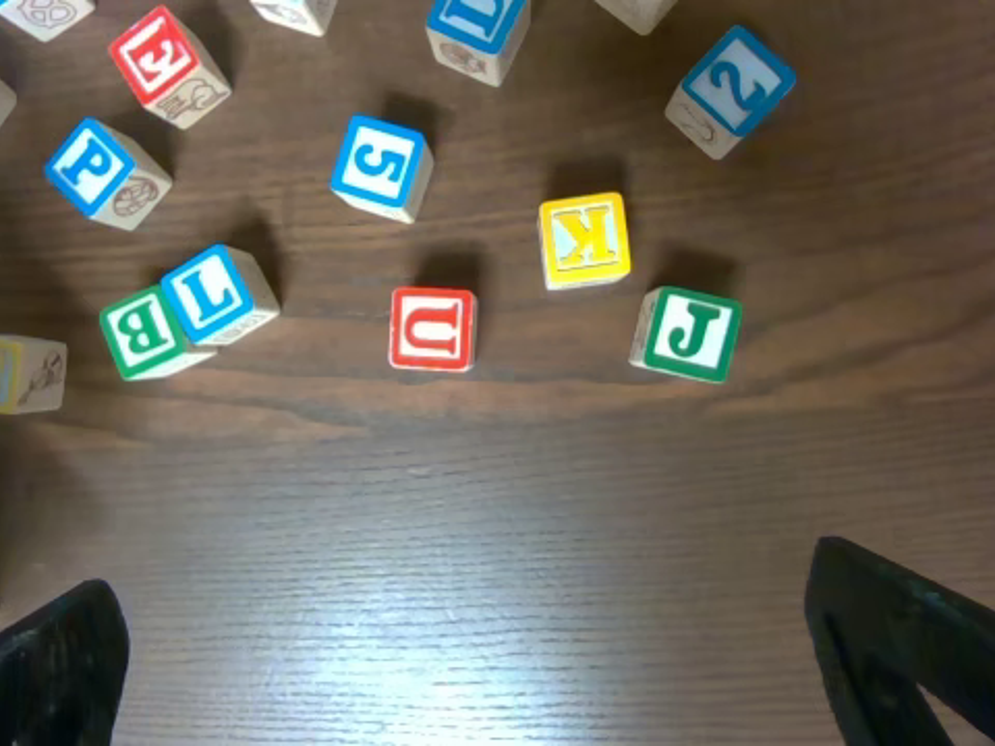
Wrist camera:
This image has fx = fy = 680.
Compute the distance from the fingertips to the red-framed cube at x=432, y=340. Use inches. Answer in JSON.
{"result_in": 6.5}

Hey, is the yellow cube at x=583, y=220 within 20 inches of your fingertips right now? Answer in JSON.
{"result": true}

